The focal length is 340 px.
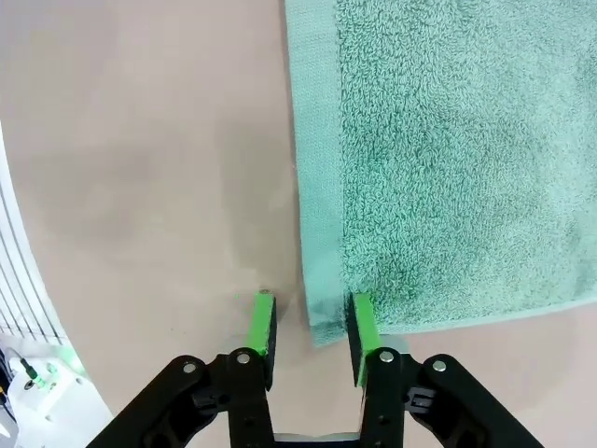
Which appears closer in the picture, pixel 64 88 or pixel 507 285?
pixel 64 88

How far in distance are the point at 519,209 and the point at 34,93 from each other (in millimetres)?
236

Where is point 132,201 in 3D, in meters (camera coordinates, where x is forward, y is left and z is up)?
(0.137, 0.074, 0.013)

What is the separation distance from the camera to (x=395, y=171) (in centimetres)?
12.9

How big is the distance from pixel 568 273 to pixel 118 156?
23.8cm

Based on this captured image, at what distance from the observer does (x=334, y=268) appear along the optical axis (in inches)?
5.76

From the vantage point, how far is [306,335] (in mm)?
165

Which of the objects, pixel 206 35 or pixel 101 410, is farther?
pixel 101 410

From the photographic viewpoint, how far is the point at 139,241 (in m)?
0.145

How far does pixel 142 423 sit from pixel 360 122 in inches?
4.76

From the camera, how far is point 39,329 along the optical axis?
36.0 cm

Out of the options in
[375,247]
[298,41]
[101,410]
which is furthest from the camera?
[101,410]

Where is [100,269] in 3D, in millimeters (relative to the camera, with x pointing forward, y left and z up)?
(152, 103, -19)

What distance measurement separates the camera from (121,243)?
0.146 metres

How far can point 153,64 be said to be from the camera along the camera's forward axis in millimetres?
114

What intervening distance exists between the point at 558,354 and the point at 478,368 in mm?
70

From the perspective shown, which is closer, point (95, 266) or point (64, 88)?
point (64, 88)

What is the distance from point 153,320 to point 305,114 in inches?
5.04

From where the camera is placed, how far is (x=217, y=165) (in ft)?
0.429

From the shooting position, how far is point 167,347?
0.171m

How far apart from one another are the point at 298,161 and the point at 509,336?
15.7cm

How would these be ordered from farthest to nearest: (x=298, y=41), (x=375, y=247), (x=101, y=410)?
1. (x=101, y=410)
2. (x=375, y=247)
3. (x=298, y=41)

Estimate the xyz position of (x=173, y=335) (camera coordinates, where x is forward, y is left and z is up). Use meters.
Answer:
(0.167, 0.069, -0.056)
